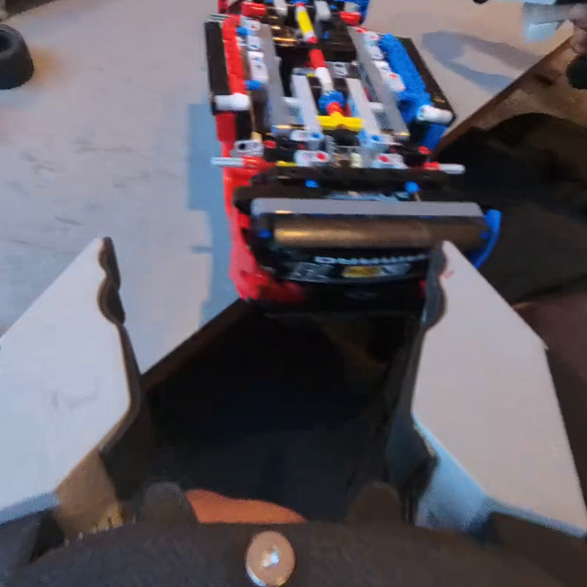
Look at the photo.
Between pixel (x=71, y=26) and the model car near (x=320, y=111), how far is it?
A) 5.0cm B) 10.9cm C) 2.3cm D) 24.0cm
D

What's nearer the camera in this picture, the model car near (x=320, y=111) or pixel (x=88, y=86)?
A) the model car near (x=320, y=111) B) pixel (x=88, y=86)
A

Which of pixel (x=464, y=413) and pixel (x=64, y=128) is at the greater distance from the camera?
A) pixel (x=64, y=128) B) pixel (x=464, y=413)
A

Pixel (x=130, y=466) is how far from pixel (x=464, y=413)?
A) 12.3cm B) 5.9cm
B

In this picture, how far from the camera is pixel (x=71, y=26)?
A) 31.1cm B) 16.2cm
A

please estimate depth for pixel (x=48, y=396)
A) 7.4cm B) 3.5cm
A

